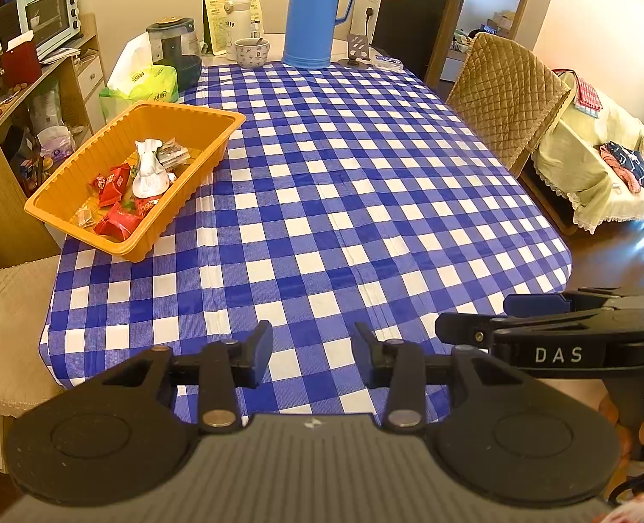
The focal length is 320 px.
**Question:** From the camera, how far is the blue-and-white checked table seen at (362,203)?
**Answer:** about 42.1 cm

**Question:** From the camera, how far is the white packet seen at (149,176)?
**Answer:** about 36.0 cm

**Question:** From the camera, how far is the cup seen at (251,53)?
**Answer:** about 62.3 cm

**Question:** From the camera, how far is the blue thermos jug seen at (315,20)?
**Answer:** about 60.6 cm

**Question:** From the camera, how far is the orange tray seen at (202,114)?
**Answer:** about 40.9 cm

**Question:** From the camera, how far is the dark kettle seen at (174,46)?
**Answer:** about 47.0 cm

